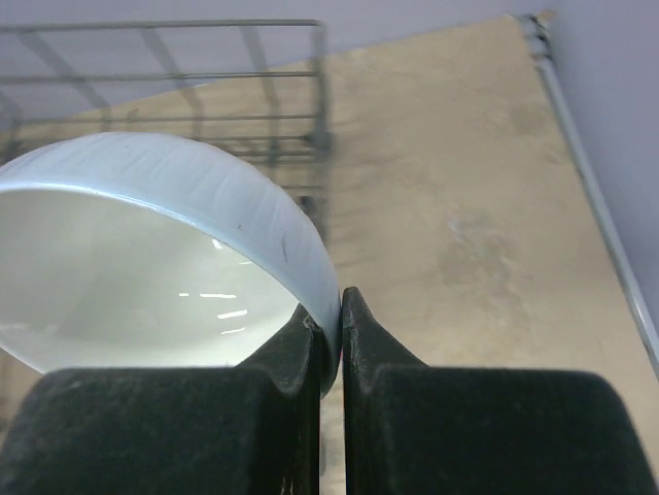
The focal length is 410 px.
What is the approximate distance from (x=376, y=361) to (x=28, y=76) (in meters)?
0.553

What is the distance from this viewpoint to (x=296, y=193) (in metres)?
0.464

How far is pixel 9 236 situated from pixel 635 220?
53.9 centimetres

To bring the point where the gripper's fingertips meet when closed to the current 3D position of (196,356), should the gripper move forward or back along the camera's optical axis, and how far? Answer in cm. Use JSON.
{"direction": "forward", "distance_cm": 2.0}

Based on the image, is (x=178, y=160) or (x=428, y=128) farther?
(x=428, y=128)

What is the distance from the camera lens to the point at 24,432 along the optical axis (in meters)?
0.032

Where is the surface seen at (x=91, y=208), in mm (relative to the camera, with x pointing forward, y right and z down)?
(140, -86, -15)

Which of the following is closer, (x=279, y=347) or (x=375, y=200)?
(x=279, y=347)

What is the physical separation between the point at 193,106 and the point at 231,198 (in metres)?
0.459

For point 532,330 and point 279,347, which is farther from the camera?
point 532,330

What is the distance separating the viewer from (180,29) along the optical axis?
431 mm

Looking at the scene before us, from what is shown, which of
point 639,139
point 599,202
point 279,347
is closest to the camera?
point 279,347

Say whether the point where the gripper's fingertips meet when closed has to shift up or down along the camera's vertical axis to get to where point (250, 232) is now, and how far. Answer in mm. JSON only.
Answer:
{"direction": "up", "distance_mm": 21}

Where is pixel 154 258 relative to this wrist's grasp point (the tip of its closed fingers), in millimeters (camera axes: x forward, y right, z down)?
(13, -72, -14)

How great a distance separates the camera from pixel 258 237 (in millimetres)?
96

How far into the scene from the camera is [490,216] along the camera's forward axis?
45.2 centimetres

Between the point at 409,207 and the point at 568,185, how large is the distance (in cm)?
18.4

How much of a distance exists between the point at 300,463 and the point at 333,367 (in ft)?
0.170

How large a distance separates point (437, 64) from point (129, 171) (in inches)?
19.44

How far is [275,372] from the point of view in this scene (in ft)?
0.246

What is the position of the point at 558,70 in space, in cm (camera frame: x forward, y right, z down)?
(52.0, 28.9, -23.7)

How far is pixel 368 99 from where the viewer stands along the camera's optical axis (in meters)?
0.493

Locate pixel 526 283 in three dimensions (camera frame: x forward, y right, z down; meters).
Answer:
(0.433, 0.205, 0.032)

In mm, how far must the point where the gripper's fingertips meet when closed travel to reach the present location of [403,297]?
298

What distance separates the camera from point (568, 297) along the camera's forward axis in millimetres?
428

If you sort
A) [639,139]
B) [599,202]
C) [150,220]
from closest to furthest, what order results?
[150,220] → [639,139] → [599,202]

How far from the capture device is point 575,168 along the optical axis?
461 mm
